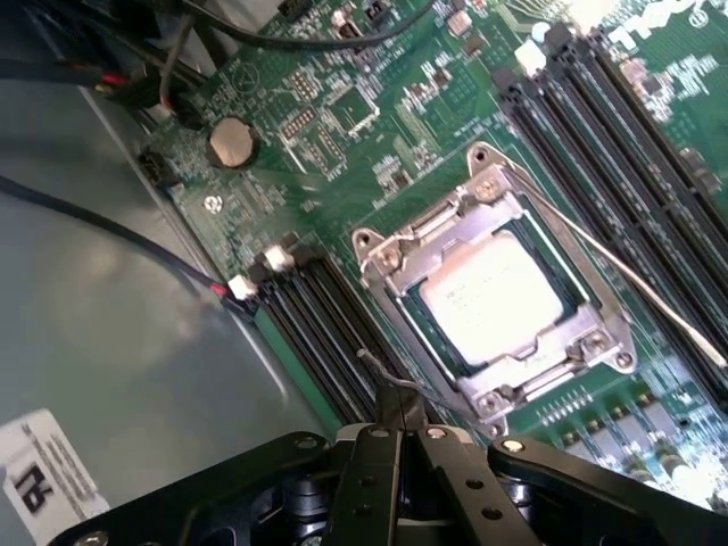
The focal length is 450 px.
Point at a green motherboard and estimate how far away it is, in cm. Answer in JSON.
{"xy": [365, 131], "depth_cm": 17.9}
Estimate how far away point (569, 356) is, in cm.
16.5
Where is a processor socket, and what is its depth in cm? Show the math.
Position in the image: (486, 287)
Opposite edges: (414, 356), (577, 241)
Size in the image = sqrt((577 - 414)^2 + (356 - 241)^2) = 199 px
Physical size: about 7.6 cm
Depth = focal length * physical size / size in the image = 450 * 7.6 / 199 = 17.2 cm
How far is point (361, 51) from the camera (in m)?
0.174
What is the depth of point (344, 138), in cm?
18.1
